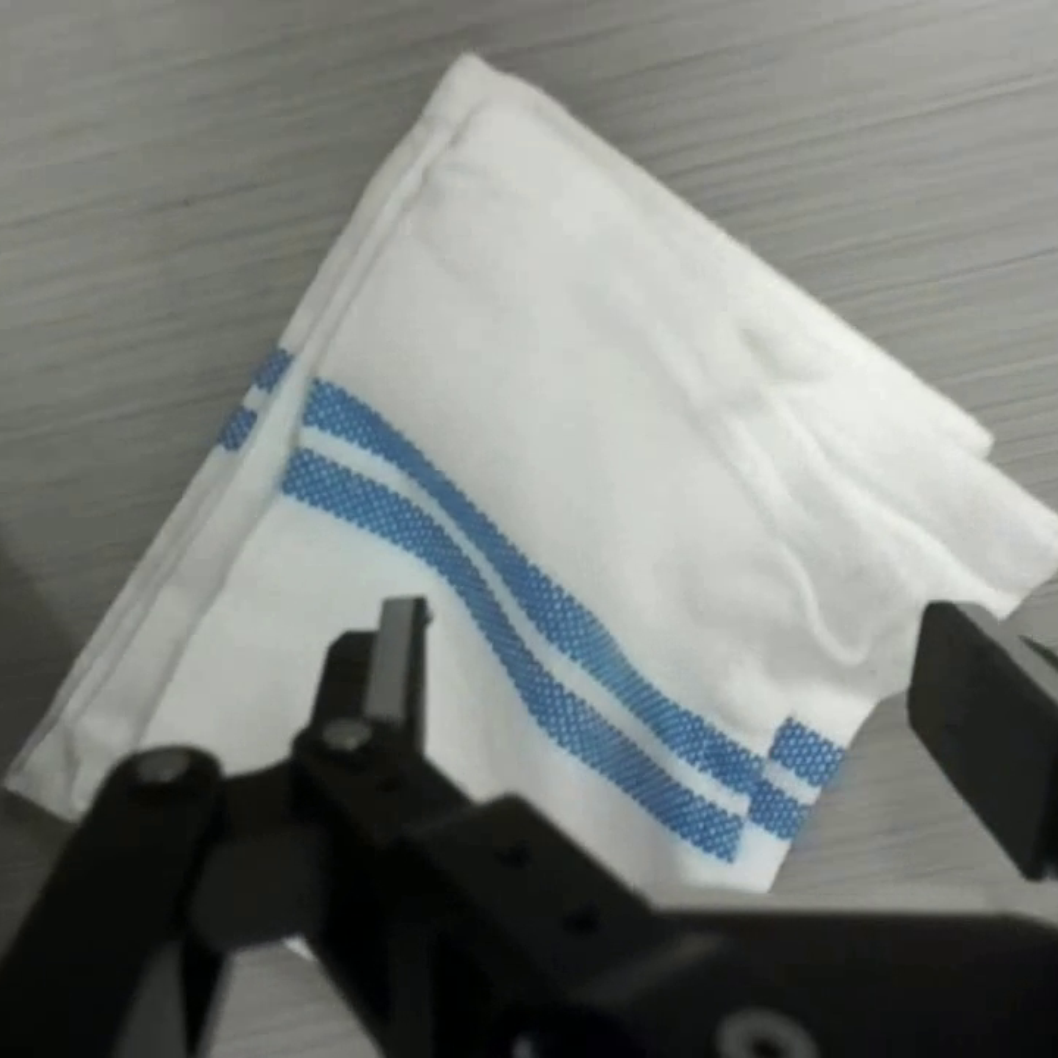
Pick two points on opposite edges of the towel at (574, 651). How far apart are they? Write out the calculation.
Actual size ~ 15.0 cm
Opposite edges: (235, 412), (806, 814)
Apparent size = sqrt((806 - 235)**2 + (814 - 412)**2) = 698 px
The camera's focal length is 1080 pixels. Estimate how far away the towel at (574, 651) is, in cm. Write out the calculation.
Distance = focal length * actual size / apparent size = 1080 * 15.0 / 698 = 23.2 cm
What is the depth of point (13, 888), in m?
0.25
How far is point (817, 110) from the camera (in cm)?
21.3
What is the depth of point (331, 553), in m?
0.23
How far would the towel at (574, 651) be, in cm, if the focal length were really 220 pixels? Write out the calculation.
Distance = focal length * actual size / apparent size = 220 * 15.0 / 698 = 4.7 cm
